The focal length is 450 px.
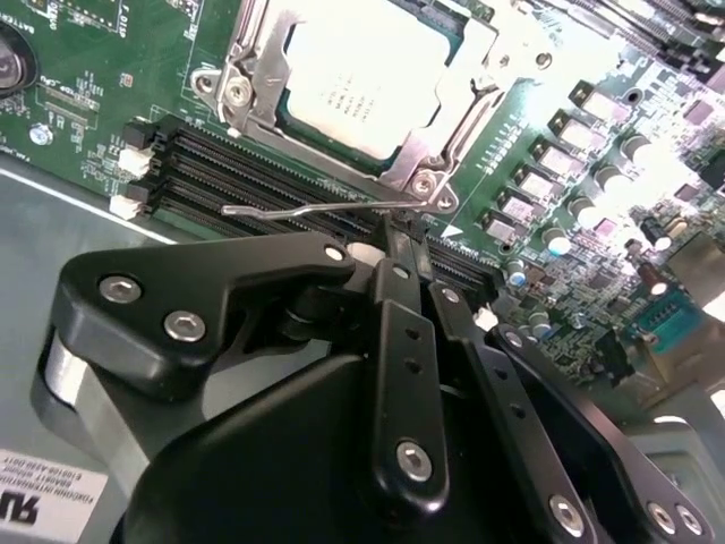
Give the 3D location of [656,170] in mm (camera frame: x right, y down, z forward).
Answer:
(103, -34, 155)

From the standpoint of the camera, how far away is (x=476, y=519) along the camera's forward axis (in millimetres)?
67

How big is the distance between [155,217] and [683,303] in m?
0.218

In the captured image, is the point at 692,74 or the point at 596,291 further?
the point at 596,291

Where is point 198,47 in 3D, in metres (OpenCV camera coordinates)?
(-0.053, -0.072, 0.143)

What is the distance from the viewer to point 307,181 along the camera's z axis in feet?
0.548

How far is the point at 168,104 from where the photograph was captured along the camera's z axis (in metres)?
0.156

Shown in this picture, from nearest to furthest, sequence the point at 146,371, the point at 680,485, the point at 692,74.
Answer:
the point at 146,371 < the point at 692,74 < the point at 680,485

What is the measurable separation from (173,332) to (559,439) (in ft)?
0.271

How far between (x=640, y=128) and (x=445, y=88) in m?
0.067

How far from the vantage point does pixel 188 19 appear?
13.9 centimetres

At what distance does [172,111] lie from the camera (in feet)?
0.516

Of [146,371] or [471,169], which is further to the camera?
[471,169]

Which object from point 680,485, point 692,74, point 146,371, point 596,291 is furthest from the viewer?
point 596,291

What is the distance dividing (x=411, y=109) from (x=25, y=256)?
13.7cm

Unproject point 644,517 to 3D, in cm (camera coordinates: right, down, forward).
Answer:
(4.9, 4.3, 7.7)

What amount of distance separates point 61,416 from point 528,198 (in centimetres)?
15.0

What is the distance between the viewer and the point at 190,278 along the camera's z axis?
0.265 feet

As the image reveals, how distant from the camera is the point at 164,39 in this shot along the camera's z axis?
14.3 cm

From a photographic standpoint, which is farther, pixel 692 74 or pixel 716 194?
pixel 716 194

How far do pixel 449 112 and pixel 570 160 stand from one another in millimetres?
44

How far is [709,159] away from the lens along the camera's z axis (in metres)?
0.151

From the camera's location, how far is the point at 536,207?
16.5 cm
